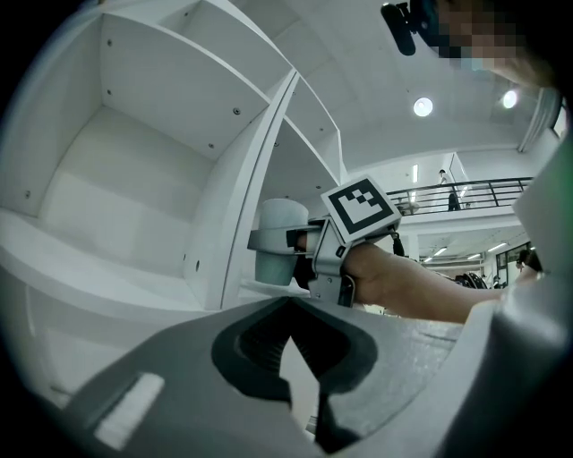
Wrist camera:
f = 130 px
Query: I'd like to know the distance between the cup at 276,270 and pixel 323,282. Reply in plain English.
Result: The estimated distance from pixel 323,282 to the cup at 276,270 is 6.5cm.
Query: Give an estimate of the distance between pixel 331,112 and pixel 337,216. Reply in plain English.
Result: A string stretched from pixel 331,112 to pixel 337,216 would measure 420.0cm.
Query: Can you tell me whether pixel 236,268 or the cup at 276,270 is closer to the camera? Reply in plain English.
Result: Comparing pixel 236,268 with the cup at 276,270, the nearer to the camera is pixel 236,268.
